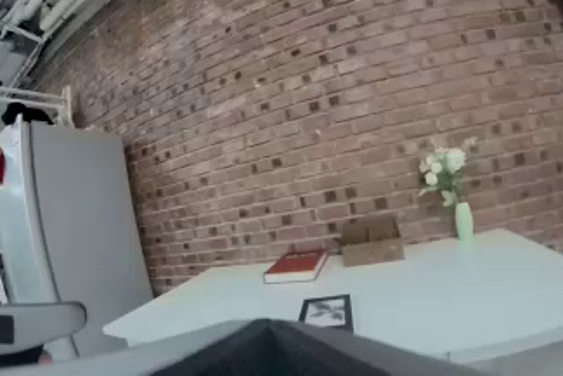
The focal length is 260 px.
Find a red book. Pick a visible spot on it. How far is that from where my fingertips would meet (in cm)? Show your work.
Where the fingertips would meet: at (259, 317), depth: about 10.7 cm
Red book: at (297, 265), depth: about 82.7 cm
Ahead = object depth - fingertip depth = 82.7 - 10.7 = 72.0 cm
Right of the fingertips: about 7.6 cm
Down from the fingertips: about 17.8 cm
Total distance = sqrt(ahead^2 + right^2 + down^2) = sqrt(72.0^2 + 7.6^2 + 17.8^2) = 74.6 cm
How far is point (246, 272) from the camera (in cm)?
97.2
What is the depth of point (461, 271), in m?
0.555
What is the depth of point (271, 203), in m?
1.045
